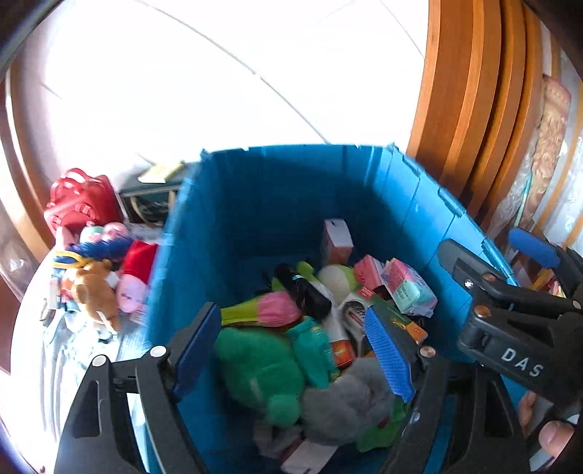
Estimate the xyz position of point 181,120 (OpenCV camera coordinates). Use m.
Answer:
(-0.315, -0.362, 0.515)

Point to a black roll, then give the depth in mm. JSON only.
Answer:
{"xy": [306, 292], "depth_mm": 324}

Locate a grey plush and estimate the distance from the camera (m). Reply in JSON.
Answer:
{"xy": [346, 405], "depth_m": 0.203}

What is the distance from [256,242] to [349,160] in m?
0.291

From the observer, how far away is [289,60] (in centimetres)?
42.3

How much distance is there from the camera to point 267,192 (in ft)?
1.510

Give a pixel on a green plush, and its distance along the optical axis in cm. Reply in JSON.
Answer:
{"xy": [262, 368], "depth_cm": 21.8}

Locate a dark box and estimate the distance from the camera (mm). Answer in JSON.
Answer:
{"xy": [149, 204], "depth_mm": 558}

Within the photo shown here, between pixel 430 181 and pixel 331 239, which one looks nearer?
pixel 430 181

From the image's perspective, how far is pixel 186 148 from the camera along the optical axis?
0.579 m

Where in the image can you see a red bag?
[78,199]

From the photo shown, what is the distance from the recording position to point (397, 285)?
0.303m

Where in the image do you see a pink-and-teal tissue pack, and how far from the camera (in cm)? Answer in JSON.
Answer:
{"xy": [410, 288], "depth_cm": 28.3}

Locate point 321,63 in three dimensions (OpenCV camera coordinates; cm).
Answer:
(8.0, -46.9, 43.0)

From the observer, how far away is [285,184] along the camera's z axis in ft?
1.485

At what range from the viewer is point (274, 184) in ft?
1.473

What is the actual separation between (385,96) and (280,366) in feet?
2.215

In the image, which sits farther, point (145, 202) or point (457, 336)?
point (145, 202)

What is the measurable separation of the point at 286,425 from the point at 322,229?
444 mm

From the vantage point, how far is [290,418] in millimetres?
186

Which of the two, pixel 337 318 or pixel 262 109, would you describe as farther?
pixel 262 109

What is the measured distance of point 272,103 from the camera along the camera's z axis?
51.0 centimetres

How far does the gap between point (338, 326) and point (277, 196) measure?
296 millimetres
